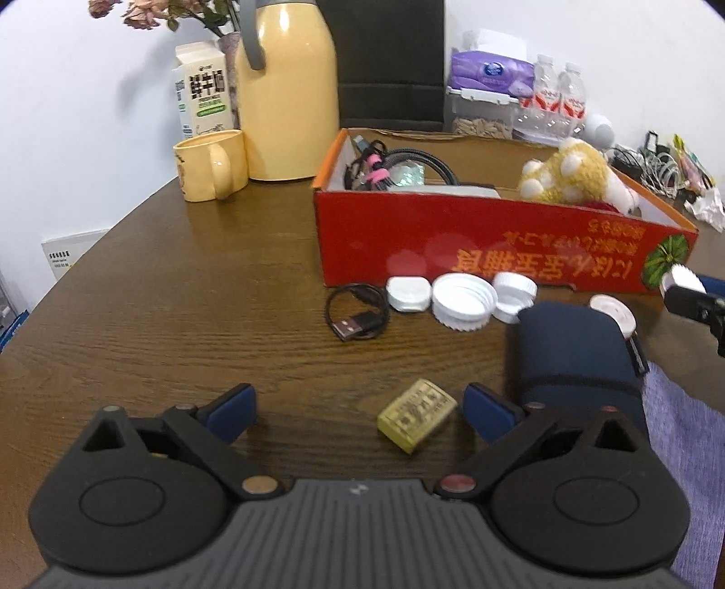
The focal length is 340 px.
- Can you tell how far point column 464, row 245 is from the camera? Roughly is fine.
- That's 204 mm.
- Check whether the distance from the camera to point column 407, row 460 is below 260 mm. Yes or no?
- yes
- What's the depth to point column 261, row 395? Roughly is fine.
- About 164 mm.
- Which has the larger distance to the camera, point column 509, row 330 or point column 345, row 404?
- Point column 509, row 330, it's more distant.
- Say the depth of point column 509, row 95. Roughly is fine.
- I'd estimate 422 mm.
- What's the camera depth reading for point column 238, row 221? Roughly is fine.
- It's 331 mm away.
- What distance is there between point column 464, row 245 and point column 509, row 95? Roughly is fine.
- Close to 401 mm.
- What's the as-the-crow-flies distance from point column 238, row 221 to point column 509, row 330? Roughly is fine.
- Roughly 279 mm.
